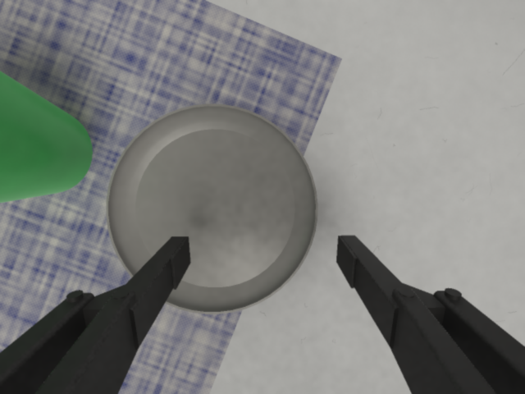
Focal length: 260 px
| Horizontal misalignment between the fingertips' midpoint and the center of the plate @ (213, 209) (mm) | 37 millimeters |
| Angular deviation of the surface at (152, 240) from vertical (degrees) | 90 deg |
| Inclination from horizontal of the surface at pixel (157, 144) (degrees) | 25 deg |
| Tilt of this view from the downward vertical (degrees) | 2 deg |
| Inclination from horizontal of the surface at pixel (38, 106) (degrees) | 82 deg |
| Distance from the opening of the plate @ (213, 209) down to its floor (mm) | 11 millimeters |
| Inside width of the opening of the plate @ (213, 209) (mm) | 135 millimeters |
